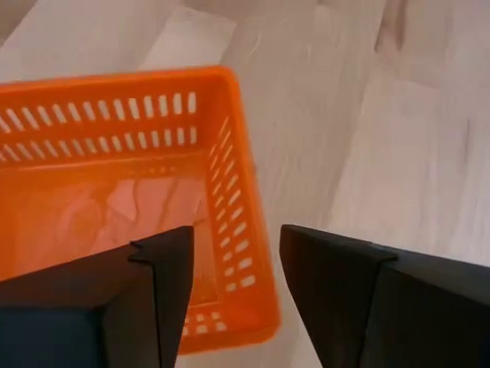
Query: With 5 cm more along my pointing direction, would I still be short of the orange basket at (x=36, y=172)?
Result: yes
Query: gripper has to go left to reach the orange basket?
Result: yes
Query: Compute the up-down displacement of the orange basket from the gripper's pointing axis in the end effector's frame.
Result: up 0.1 cm
